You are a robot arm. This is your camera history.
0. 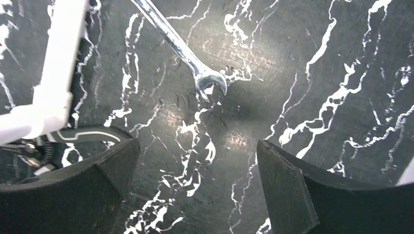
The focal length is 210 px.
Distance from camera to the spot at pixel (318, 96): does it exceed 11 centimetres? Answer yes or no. Yes
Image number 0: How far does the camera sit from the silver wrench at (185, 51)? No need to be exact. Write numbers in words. Twenty-three centimetres
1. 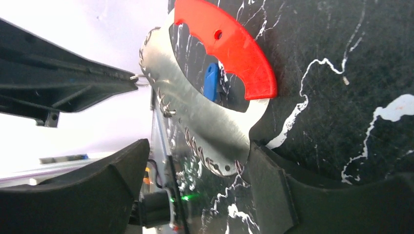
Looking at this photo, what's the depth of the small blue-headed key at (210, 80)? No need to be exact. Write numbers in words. Twenty-one centimetres
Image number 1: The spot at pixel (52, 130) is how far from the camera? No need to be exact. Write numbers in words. Fifty-nine centimetres
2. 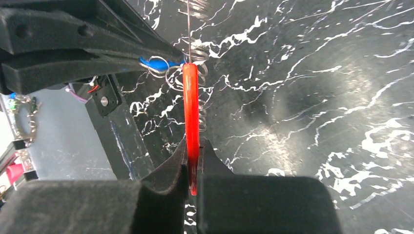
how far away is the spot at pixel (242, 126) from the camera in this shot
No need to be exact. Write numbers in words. Twenty-nine centimetres
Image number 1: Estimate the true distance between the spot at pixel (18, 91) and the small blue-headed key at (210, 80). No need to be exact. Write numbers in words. Sixteen centimetres
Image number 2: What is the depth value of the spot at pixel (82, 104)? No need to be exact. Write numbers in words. Forty-eight centimetres
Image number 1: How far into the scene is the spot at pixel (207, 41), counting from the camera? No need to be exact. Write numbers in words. Fifteen centimetres
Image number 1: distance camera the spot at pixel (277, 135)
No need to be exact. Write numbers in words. Thirteen centimetres
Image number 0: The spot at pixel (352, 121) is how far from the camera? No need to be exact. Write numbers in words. Twenty-three centimetres
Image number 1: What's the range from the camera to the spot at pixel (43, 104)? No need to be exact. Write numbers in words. Nineteen centimetres
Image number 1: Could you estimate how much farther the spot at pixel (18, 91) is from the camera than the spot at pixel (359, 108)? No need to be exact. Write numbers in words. Nine centimetres
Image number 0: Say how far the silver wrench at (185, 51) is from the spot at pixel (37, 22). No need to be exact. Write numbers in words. Seventeen centimetres
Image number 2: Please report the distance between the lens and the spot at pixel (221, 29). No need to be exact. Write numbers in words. Twenty-nine centimetres
